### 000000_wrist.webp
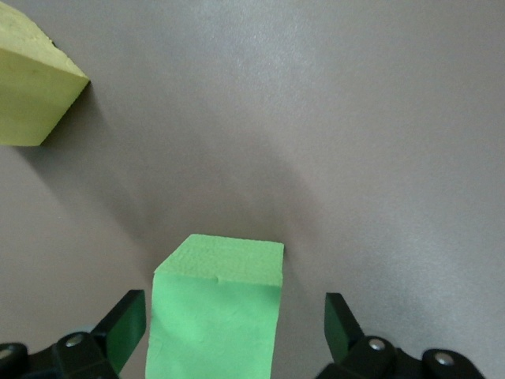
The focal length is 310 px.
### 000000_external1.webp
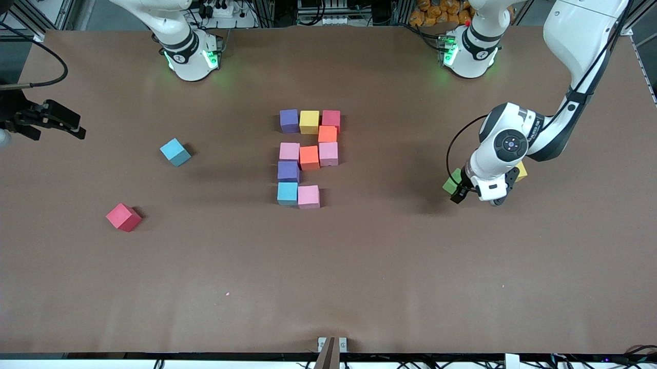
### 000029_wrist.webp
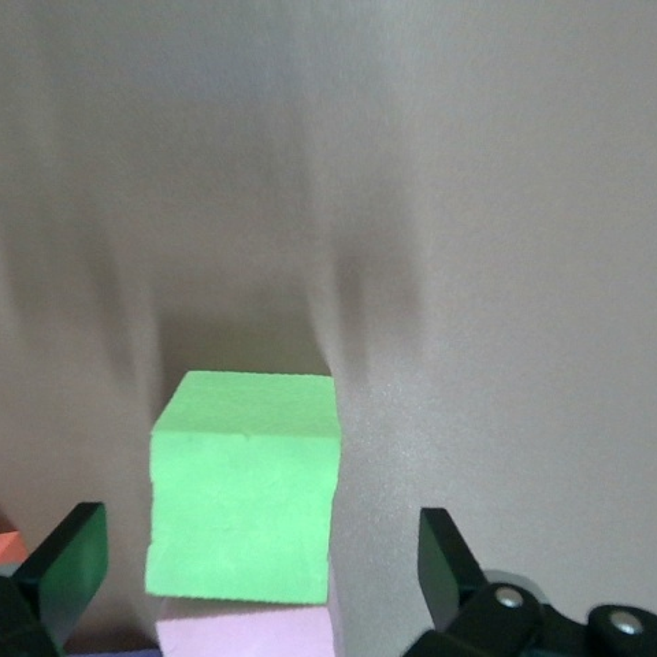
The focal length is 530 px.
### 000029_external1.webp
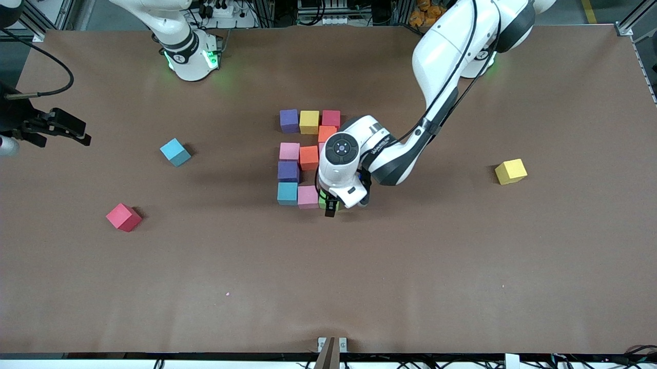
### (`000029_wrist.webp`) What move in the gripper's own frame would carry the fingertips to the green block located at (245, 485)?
left: 0.5 centimeters, up: 1.9 centimeters, back: 0.9 centimeters

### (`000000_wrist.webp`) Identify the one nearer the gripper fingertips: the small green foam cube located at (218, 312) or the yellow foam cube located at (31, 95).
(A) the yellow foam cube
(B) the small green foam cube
B

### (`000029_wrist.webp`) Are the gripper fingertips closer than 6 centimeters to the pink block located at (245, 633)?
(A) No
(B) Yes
B

